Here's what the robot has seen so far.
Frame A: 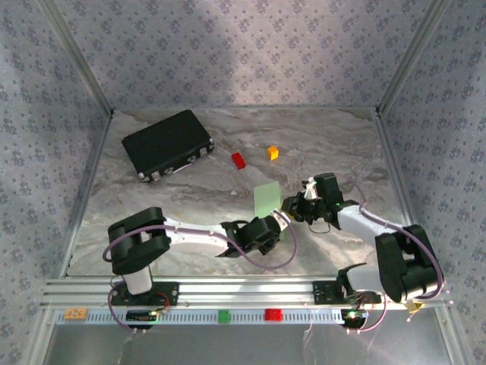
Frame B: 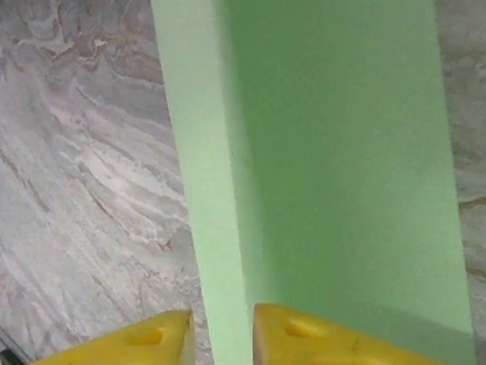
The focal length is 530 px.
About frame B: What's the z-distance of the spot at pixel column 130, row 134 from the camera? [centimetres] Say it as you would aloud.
twenty-two centimetres

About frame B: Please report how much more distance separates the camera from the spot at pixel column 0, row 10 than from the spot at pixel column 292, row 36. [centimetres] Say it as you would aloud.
eighteen centimetres

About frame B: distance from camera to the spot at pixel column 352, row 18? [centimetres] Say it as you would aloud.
twelve centimetres

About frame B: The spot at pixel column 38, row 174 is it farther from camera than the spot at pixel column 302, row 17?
yes

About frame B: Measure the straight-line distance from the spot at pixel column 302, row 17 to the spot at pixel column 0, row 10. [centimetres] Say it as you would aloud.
twenty-five centimetres

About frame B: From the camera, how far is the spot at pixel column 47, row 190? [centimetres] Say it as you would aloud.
thirty-three centimetres

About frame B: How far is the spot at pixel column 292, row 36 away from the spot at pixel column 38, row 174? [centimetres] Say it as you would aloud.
twenty-five centimetres

